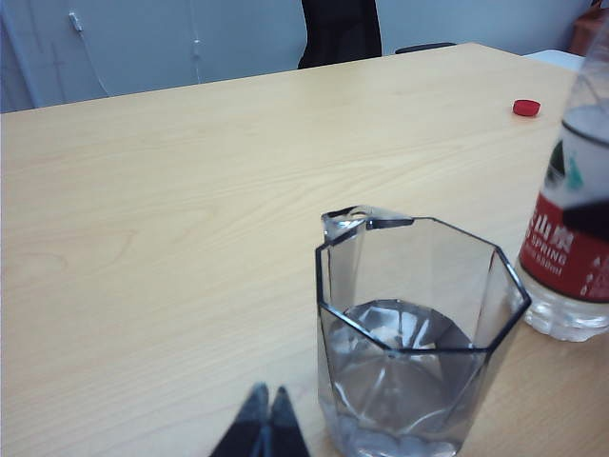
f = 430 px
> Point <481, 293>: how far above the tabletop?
About 7.7 cm.
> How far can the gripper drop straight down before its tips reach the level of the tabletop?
About 12.7 cm.
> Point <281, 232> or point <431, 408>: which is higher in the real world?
Point <431, 408>.
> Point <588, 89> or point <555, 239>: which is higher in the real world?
Point <588, 89>.
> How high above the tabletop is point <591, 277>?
About 5.5 cm.
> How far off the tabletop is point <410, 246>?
About 8.6 cm.
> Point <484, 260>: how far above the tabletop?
About 9.3 cm.
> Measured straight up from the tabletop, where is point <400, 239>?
About 9.0 cm.
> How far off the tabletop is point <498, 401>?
About 0.0 cm.
